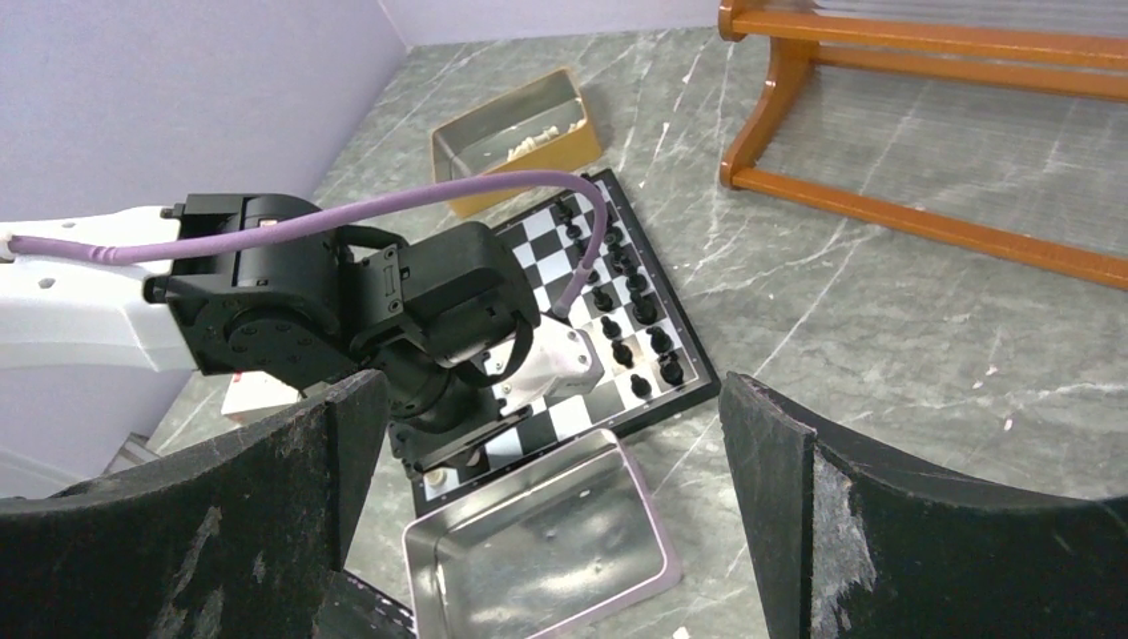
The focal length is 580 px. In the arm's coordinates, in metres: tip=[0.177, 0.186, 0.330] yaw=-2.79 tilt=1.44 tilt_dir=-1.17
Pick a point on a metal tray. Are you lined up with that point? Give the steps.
Metal tray: pixel (546, 551)
Where the gripper would land if it went straight down: (732, 572)
Offset right in the picture ≈ -0.141 m
Offset up in the picture ≈ 0.021 m
Picture right, in the arm's axes = (cos(yaw), sin(yaw)) = (cos(-2.79), sin(-2.79)) = (-0.939, -0.344)
Picture up, in the arm's axes = (-sin(yaw), cos(yaw)) = (0.344, -0.939)
Move = offset right × picture right + offset up × picture up = -0.141 × (-0.939, -0.344) + 0.021 × (0.344, -0.939) = (0.140, 0.029) m
Goal = tip + move = (0.177, 0.186) + (0.140, 0.029) = (0.317, 0.215) m
Distance to move = √(0.140² + 0.029²) = 0.143 m
Lined up (within 0.02 m)? 0.143 ≥ 0.02, so no
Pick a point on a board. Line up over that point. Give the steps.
Board: pixel (612, 409)
Where the gripper would land if it went straight down: (732, 572)
Offset right in the picture ≈ -0.078 m
Offset up in the picture ≈ 0.127 m
Picture right, in the arm's axes = (cos(yaw), sin(yaw)) = (cos(-2.79), sin(-2.79)) = (-0.939, -0.344)
Picture up, in the arm's axes = (-sin(yaw), cos(yaw)) = (0.344, -0.939)
Move = offset right × picture right + offset up × picture up = -0.078 × (-0.939, -0.344) + 0.127 × (0.344, -0.939) = (0.117, -0.092) m
Goal = tip + move = (0.177, 0.186) + (0.117, -0.092) = (0.294, 0.094) m
Distance to move = √(0.117² + (-0.092)²) = 0.149 m
Lined up already (within 0.02 m)? 0.149 ≥ 0.02, so no
